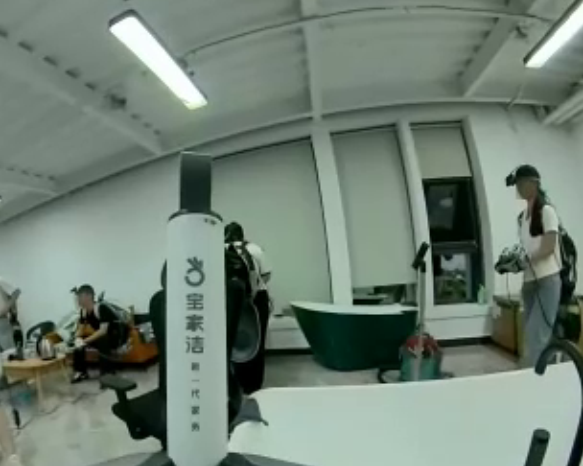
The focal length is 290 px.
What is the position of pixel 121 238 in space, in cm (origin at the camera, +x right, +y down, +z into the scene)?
(-217.8, -0.6, 336.8)

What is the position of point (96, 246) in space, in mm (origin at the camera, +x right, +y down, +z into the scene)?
(-2608, 76, 3369)

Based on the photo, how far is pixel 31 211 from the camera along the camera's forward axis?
11.420 feet

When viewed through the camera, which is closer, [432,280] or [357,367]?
[357,367]

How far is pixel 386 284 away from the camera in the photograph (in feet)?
10.759

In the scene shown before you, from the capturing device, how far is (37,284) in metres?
3.342

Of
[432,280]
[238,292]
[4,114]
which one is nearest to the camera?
[238,292]

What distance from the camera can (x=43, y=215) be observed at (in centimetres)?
346.1

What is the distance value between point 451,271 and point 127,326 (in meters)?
3.730

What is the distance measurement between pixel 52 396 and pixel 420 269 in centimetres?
330.8

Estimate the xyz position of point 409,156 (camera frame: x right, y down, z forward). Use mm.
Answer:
(1293, -850, 3307)

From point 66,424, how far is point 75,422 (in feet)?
0.254

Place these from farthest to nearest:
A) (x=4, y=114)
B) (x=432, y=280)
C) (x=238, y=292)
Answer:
(x=432, y=280) > (x=4, y=114) > (x=238, y=292)

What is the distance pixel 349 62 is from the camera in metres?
2.696

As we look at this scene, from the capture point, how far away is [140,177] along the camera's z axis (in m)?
3.449

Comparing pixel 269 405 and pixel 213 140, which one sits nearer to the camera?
pixel 269 405

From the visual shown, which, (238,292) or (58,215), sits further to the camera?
(58,215)

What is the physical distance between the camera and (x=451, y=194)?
11.049 ft

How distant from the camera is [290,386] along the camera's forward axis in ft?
7.426

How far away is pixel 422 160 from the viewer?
341.1cm

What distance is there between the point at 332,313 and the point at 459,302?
1773 millimetres

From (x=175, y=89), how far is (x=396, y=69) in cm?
211.2

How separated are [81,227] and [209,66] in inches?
110.43
